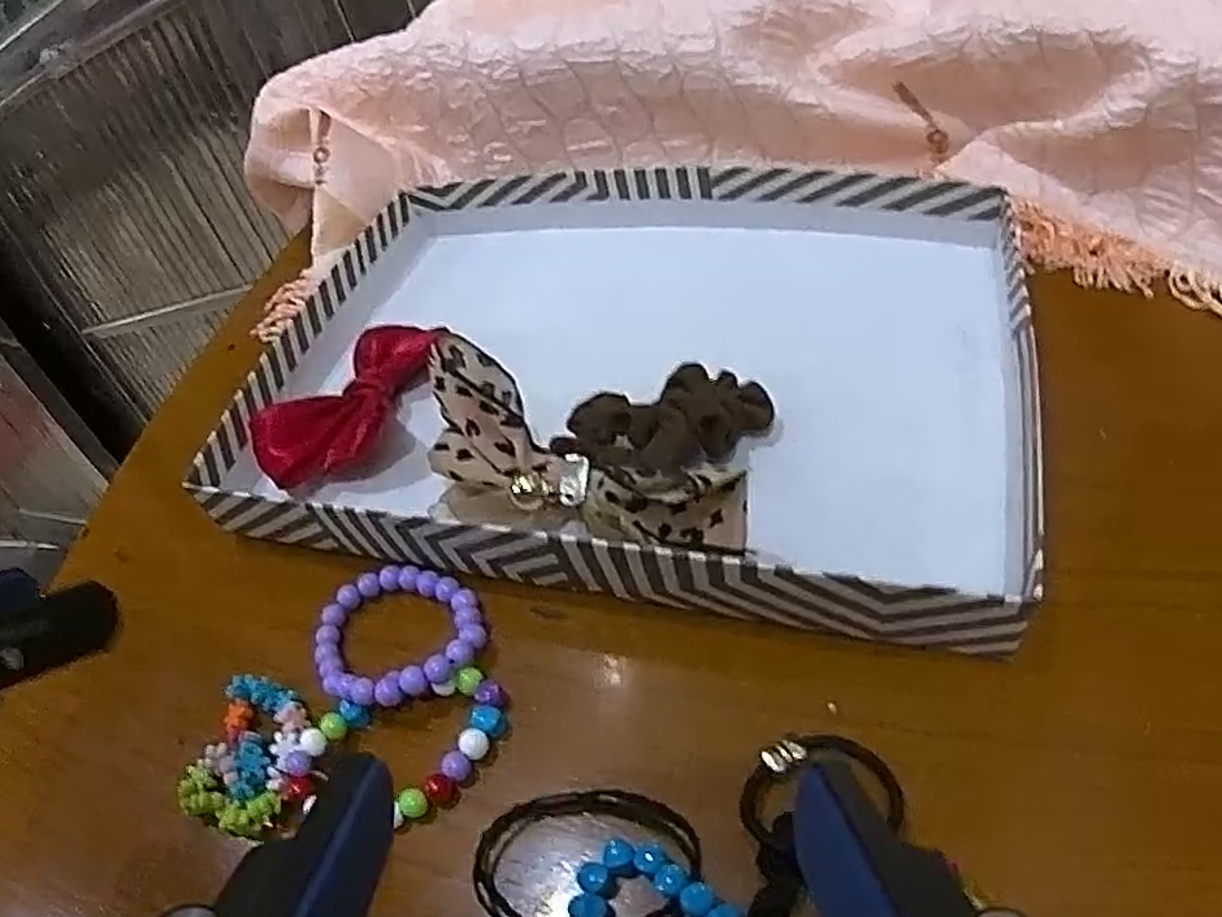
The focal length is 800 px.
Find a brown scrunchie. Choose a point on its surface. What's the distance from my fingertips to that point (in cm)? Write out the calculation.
Where the fingertips would meet: at (595, 783), depth ≈ 12.9 cm
Brown scrunchie: at (698, 418), depth ≈ 27.9 cm
Ahead = object depth - fingertip depth = 27.9 - 12.9 = 15.0 cm
Right of the fingertips ≈ 3.8 cm
Down from the fingertips ≈ -8.8 cm
Total distance = √(ahead² + right² + down²) = √(15.0² + 3.8² + (-8.8)²) = 17.8 cm
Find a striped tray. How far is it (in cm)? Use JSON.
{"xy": [885, 306], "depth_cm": 32.4}
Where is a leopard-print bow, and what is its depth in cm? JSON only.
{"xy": [503, 476], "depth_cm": 29.1}
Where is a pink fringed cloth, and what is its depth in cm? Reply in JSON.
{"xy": [763, 0], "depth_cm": 34.7}
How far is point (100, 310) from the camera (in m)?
1.09
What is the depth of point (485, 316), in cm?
38.6
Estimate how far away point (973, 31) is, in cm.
30.2
